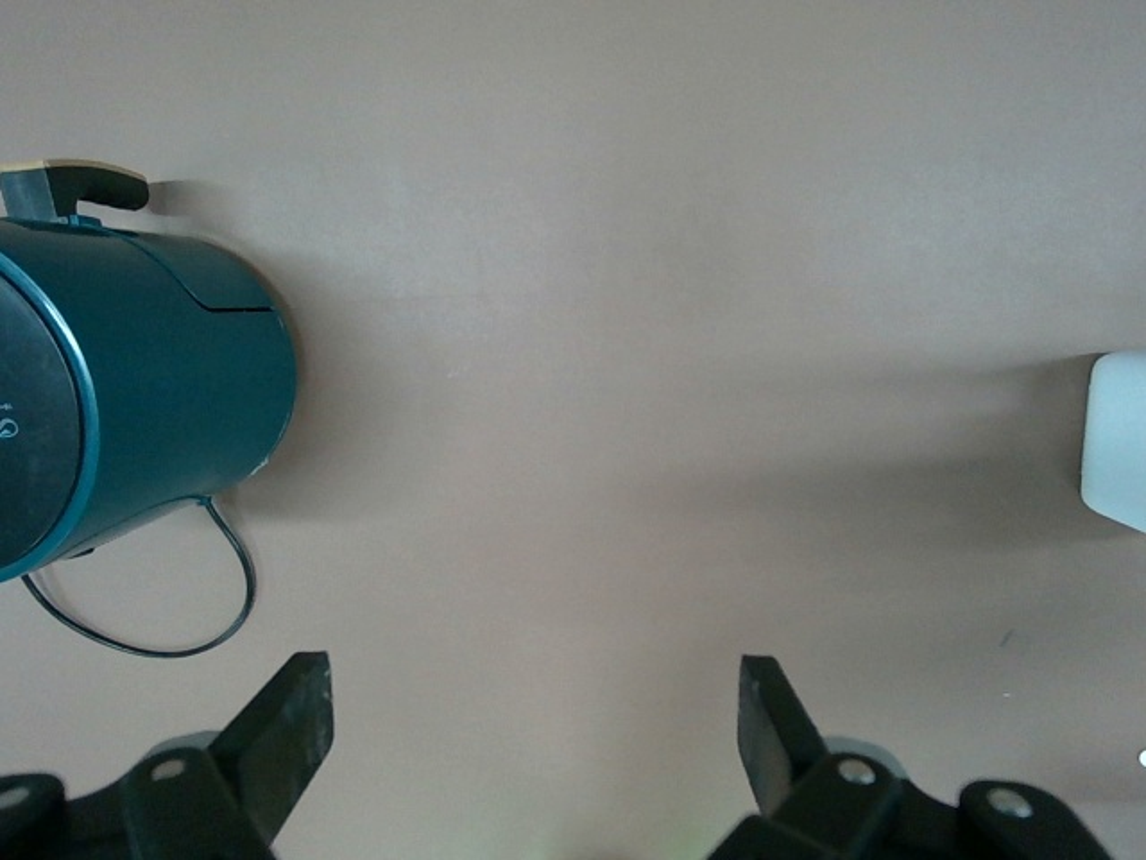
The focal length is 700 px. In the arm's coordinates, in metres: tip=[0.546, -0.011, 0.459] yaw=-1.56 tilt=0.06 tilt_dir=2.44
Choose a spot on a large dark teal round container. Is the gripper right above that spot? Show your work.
Large dark teal round container: pixel (149, 357)
Spot straight below the gripper: (587, 439)
Gap right in the picture ≈ -0.254 m
Gap up in the picture ≈ 0.082 m
Picture right, in the arm's axes = (cos(yaw), sin(yaw)) = (cos(-1.56), sin(-1.56)) = (0.011, -1.000)
Picture up, in the arm's axes = (-sin(yaw), cos(yaw)) = (1.000, 0.011)
Move = gap right × picture right + gap up × picture up = -0.254 × (0.011, -1.000) + 0.082 × (1.000, 0.011) = (0.079, 0.255) m
Target = tip + move = (0.546, -0.011) + (0.079, 0.255) = (0.625, 0.244) m
Distance to move = √(0.079² + 0.255²) = 0.267 m
Lined up (within 0.02 m)? 0.267 ≥ 0.02, so no
